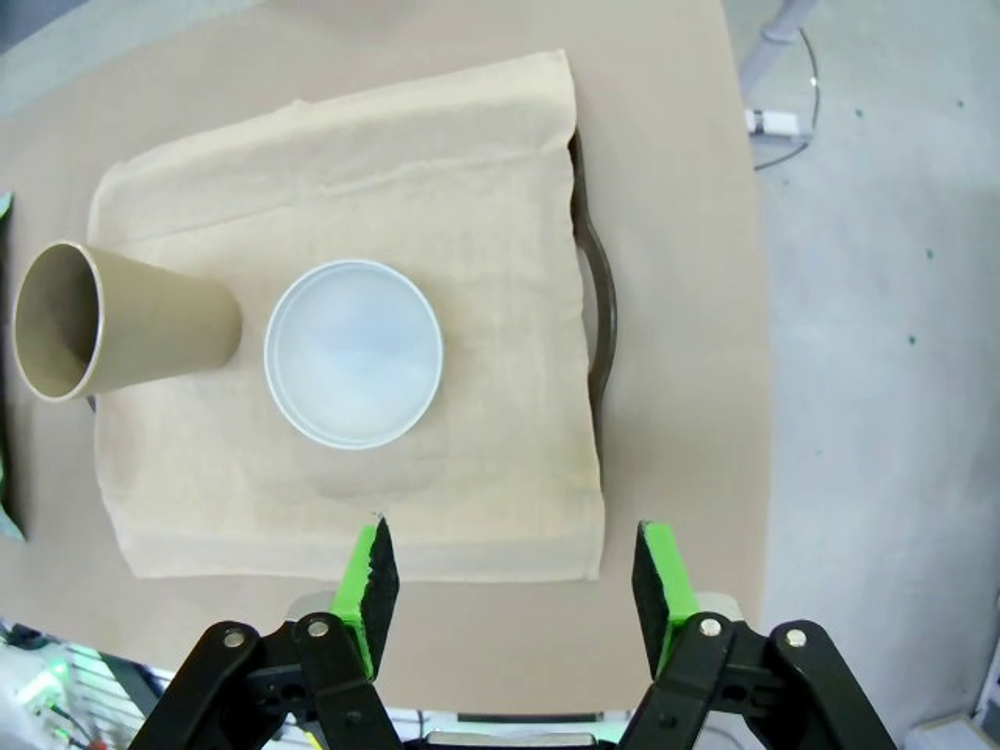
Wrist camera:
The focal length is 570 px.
[request] How far from the camera would you say the bowl is?
Options: 56.1 centimeters | 37.4 centimeters
[reply] 37.4 centimeters
[request] Grasp planning: width of the bowl?
Options: 23.4 centimeters | 6.0 centimeters | 3.0 centimeters | 11.8 centimeters
[reply] 11.8 centimeters
